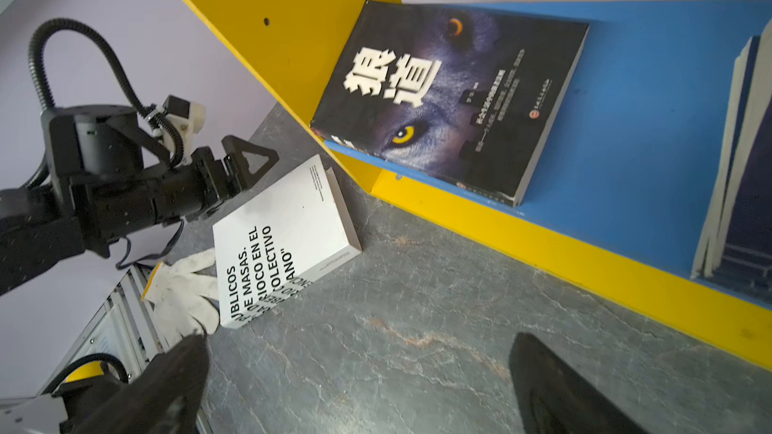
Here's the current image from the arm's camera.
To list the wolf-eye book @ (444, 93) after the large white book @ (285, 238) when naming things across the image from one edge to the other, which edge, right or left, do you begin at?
Left.
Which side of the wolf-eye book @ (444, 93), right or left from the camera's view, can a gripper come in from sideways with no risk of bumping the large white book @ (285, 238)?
Right.
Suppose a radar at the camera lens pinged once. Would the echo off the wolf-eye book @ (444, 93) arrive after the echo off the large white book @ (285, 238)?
No.
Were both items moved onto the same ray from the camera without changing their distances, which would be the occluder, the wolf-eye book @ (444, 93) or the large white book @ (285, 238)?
The wolf-eye book.
